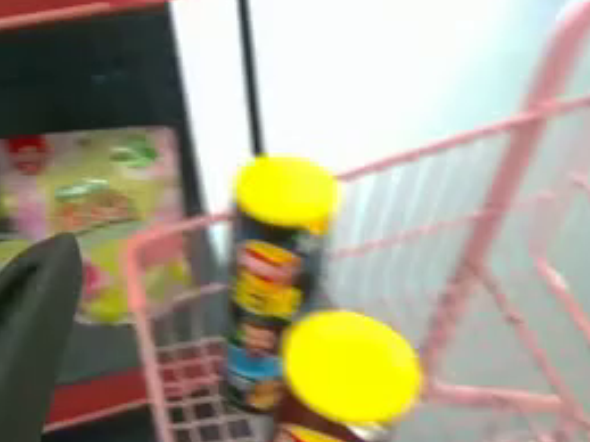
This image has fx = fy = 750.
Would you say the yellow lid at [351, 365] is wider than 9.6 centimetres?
no

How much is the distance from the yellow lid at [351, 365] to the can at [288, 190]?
15.5 centimetres

